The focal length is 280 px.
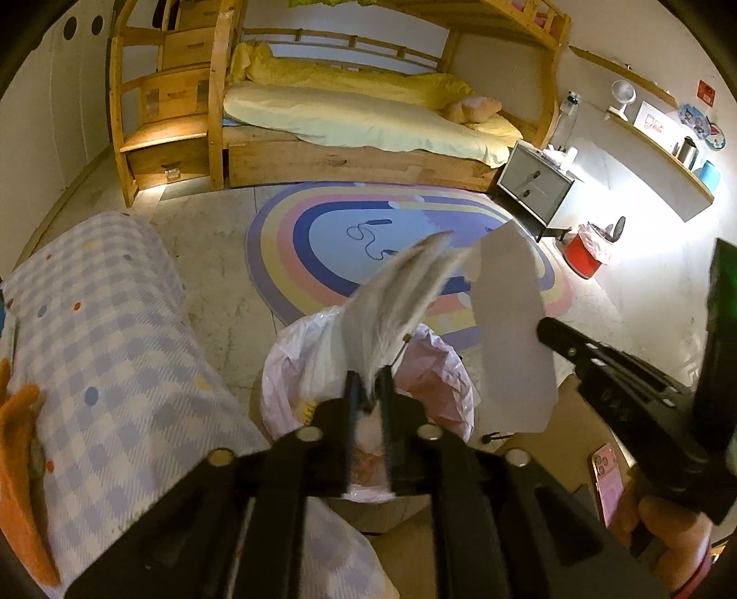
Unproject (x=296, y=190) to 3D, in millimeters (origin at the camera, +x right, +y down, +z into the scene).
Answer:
(-305, -522, 1114)

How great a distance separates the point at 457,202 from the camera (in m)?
1.368

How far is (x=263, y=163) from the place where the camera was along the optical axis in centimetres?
100.9

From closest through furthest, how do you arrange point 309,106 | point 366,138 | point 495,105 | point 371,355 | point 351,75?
1. point 371,355
2. point 309,106
3. point 366,138
4. point 495,105
5. point 351,75

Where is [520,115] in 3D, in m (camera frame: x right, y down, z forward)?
(1.109, -1.420, 1.461)

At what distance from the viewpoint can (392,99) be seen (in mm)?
1676

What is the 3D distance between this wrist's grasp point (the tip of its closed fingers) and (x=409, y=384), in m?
0.345

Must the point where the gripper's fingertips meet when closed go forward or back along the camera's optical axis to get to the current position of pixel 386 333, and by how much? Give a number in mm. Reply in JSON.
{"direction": "back", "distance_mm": 22}

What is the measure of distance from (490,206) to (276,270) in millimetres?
1287

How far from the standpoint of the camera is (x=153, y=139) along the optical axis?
0.743 meters

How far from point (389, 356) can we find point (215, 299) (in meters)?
0.723

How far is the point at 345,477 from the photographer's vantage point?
6.4 centimetres

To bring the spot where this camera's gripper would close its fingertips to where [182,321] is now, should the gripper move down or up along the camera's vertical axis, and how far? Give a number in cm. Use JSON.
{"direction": "up", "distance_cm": 2.5}

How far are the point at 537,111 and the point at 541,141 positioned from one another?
255mm

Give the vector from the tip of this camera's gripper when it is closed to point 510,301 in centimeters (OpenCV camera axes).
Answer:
(9.6, -4.2, 4.2)

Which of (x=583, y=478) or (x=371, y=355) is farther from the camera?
(x=583, y=478)

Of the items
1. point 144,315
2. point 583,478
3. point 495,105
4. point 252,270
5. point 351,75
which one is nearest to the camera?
point 144,315

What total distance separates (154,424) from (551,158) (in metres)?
1.889

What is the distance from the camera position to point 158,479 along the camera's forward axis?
0.104 m

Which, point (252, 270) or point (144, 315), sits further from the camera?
point (252, 270)

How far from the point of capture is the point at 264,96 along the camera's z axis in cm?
88.3

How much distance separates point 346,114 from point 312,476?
125.8 centimetres

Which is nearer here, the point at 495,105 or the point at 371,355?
the point at 371,355

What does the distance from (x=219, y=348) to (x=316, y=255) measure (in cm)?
42.1

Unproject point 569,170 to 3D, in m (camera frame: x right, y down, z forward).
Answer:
(1.250, -0.874, 1.265)

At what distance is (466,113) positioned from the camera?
4.845 feet

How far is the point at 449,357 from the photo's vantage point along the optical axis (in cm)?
38.6
